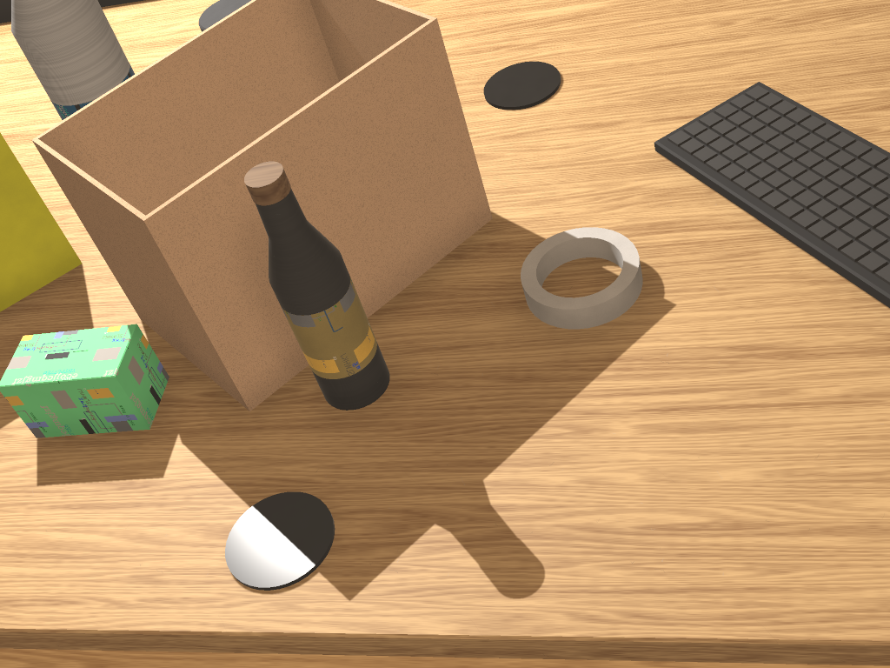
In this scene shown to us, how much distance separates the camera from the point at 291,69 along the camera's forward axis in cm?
110.7

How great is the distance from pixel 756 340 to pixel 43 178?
34.54 inches

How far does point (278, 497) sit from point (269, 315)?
0.156 meters

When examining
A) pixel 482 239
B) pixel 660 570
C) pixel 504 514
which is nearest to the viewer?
pixel 660 570

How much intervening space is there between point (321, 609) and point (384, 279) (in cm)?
32.5

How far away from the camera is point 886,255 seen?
0.912 metres

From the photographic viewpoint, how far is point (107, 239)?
0.990 meters

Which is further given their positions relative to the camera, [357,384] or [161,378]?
[161,378]

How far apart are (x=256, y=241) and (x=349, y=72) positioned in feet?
0.919

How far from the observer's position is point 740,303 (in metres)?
0.937

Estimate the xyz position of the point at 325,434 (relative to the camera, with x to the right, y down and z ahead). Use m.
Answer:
(-0.100, 0.084, 0.948)

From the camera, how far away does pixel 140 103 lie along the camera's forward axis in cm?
101.5

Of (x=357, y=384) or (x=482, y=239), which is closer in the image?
(x=357, y=384)

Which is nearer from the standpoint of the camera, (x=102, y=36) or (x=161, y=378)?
(x=161, y=378)

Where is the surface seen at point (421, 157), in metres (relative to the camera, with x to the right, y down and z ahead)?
(-0.021, -0.155, 0.998)

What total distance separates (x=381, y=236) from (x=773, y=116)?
391 millimetres

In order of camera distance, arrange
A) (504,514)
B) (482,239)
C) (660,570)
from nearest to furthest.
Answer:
(660,570), (504,514), (482,239)

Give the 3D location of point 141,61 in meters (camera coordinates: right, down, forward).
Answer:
(-0.404, -0.362, 1.505)

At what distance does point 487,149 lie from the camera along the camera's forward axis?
3.858ft

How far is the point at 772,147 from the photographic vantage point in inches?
41.14

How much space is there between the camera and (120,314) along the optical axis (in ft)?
3.713

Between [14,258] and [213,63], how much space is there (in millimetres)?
309

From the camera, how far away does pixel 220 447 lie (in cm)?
96.8
